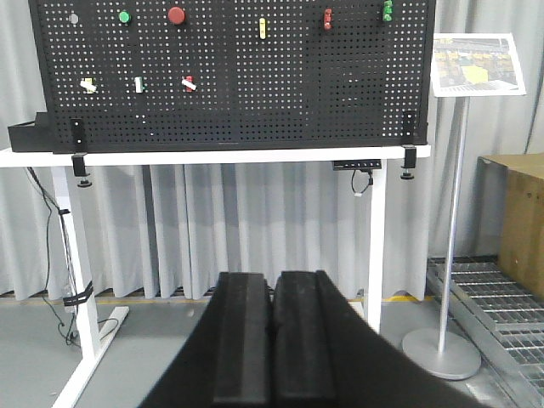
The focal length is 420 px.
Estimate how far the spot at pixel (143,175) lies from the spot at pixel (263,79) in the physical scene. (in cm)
98.2 centimetres.
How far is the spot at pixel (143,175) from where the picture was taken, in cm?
186.4 centimetres.
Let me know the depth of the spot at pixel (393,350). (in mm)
79 millimetres.
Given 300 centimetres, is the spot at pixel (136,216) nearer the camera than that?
Yes.
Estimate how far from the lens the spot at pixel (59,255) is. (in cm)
198.1 centimetres.
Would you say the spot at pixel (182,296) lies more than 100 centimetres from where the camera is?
Yes.
